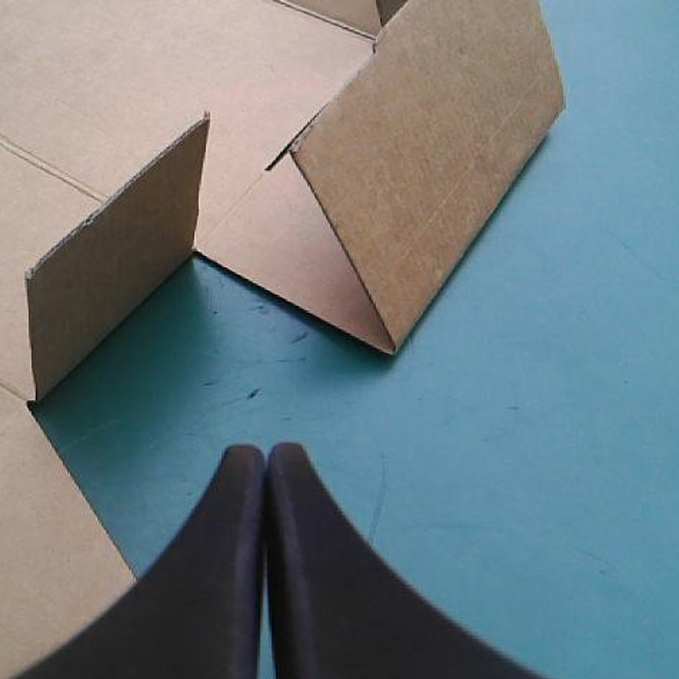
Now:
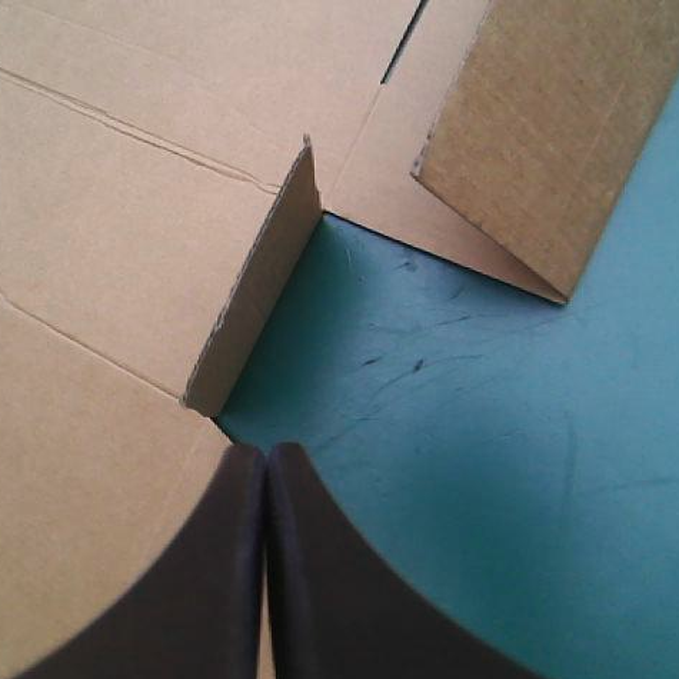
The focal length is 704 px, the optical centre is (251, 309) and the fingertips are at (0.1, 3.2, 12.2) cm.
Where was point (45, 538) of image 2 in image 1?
out of view
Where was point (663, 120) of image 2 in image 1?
[484, 238]
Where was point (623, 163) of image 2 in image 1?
[452, 252]
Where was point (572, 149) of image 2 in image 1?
[415, 212]
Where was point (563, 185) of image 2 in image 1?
[405, 238]
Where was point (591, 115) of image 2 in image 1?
[432, 193]
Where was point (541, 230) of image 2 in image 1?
[382, 266]
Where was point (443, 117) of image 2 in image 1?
[323, 120]
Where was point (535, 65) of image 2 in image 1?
[396, 125]
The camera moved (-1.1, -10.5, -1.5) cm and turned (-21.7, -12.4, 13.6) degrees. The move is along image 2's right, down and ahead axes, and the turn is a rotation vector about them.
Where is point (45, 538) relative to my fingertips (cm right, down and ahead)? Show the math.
Same point in image 1: out of view, so can't triangulate
Depth ≈ 32.0 cm
Right of the camera = (x - centre x) × depth / focal length = (45 - 251) × 32.0 / 704 = -9.4 cm
Down from the camera = (y - centre y) × depth / focal length = (538 - 309) × 32.0 / 704 = 10.4 cm
Offset = (right, down, depth) - fingertips = (-9.4, 10.4, 32.0) - (0.1, 3.2, 12.2) = (-9.5, 7.2, 19.8) cm
Would closing now pinch that exact spot? no
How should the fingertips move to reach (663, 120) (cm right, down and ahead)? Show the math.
Same point in image 1: (484, 238)
Lens distortion: small
With the camera's turn undone = (484, 238) rotated by (21.7, 12.4, -13.6) degrees = (653, -174)
Disparity in y = -174 - 120 = -294 px
Pixels from centre = -174 - 309 = -483 px
Depth = (focal length × move down - pixels from centre × move ahead) / disparity = (704 × (-10.5) - (-483) × (-1.5)) / (-294) = (-7392 - 724.5) / (-294) = -8116.5 / (-294) = 27.6 cm
Right of the camera ≈ 16.0 cm
Down from the camera ≈ -7.3 cm
Offset = (right, down, depth) - fingertips = (16.0, -7.3, 27.6) - (0.1, 3.2, 12.2) = (15.9, -10.5, 15.4) cm
Would closing now pinch that exact spot? no
